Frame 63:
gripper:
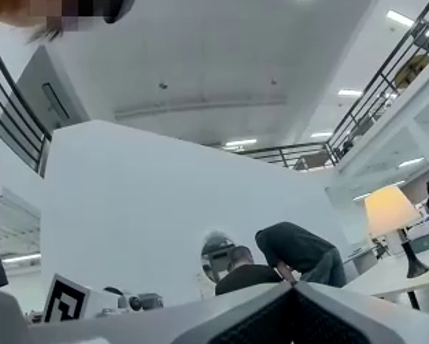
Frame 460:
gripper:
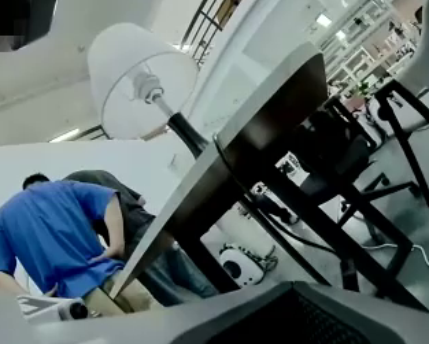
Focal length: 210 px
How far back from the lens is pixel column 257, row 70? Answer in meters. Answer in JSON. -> {"value_m": 3.19}
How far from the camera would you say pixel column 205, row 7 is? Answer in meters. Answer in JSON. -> {"value_m": 3.54}
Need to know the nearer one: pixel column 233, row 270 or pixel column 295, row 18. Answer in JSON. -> {"value": "pixel column 233, row 270"}
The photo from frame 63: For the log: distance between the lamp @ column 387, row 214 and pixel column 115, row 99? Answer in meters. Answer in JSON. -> {"value_m": 6.50}
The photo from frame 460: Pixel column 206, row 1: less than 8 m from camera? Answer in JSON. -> {"value": true}
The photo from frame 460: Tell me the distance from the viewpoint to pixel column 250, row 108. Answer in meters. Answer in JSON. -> {"value_m": 0.19}
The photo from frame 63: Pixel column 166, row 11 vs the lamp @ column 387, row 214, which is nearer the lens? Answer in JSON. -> {"value": "lamp @ column 387, row 214"}
